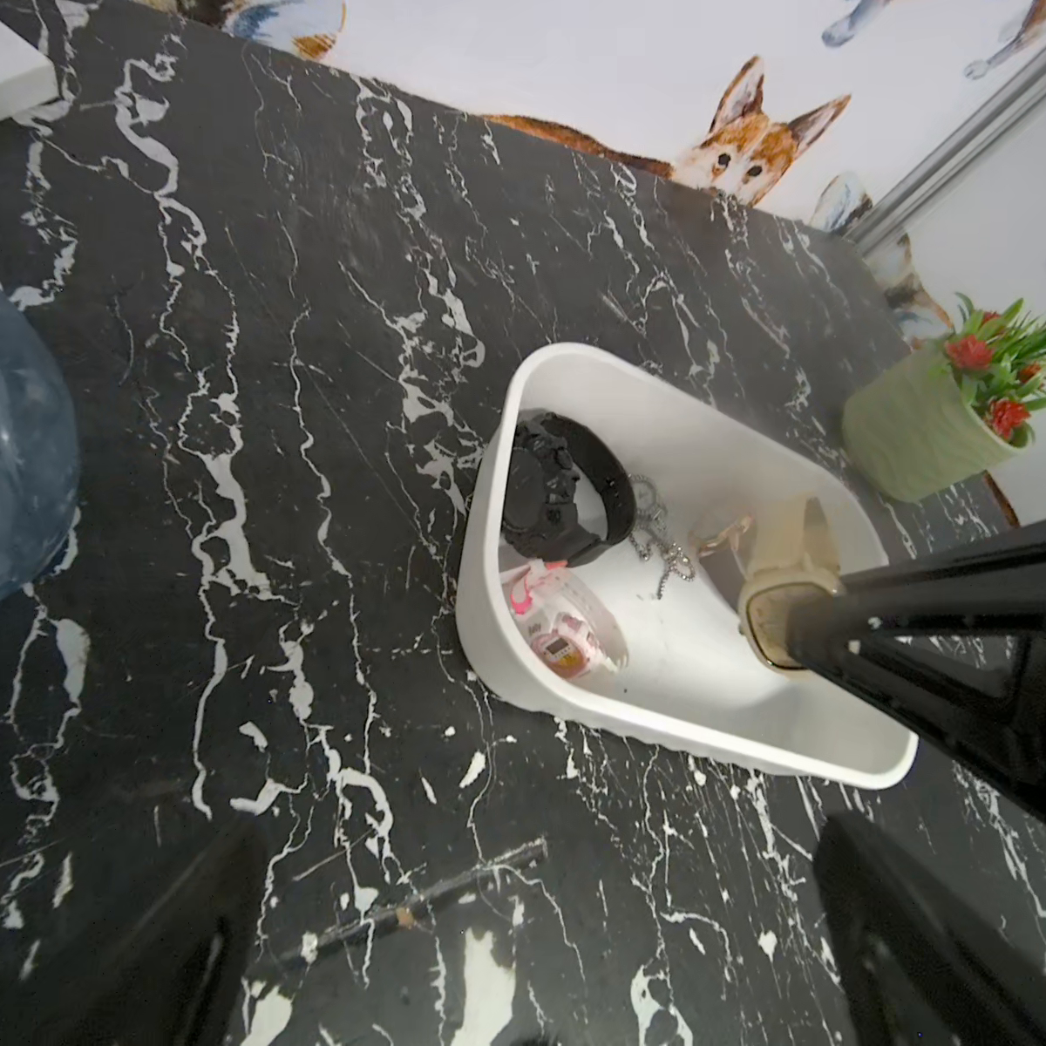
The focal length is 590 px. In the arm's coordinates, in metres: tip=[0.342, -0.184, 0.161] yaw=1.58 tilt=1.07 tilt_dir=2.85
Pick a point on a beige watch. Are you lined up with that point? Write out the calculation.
Beige watch: at (791, 572)
Where the gripper would land, going straight down: (348, 859)
Error right in the image ≈ 0.097 m
Error up in the image ≈ 0.071 m
Image right, in the arm's axes = (cos(yaw), sin(yaw)) = (cos(1.58), sin(1.58)) = (-0.009, 1.000)
Image up, in the arm's axes = (-sin(yaw), cos(yaw)) = (-1.000, -0.009)
Move = error right × image right + error up × image up = 0.097 × (-0.009, 1.000) + 0.071 × (-1.000, -0.009) = (-0.072, 0.096) m
Goal = tip + move = (0.342, -0.184) + (-0.072, 0.096) = (0.270, -0.088) m
Length of the move = √((-0.072)² + 0.096²) = 0.120 m
Lined up (within 0.02 m)? 0.120 ≥ 0.02, so no
